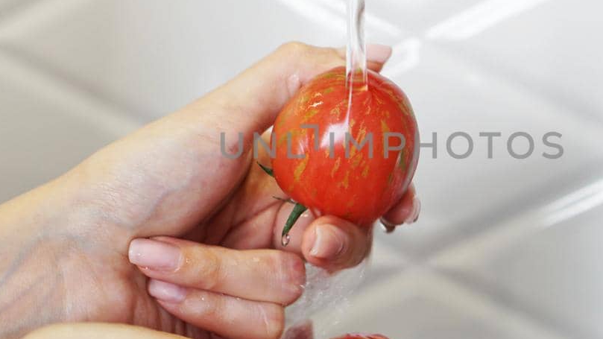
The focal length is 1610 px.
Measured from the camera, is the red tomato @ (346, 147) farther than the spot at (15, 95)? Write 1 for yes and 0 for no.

0

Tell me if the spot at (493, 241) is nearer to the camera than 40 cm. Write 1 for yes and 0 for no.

0

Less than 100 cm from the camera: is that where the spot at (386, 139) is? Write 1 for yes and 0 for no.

1

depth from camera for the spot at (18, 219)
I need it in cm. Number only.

56.8

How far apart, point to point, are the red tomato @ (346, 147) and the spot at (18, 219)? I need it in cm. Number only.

13.7

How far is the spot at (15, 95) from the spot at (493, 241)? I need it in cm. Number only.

19.7

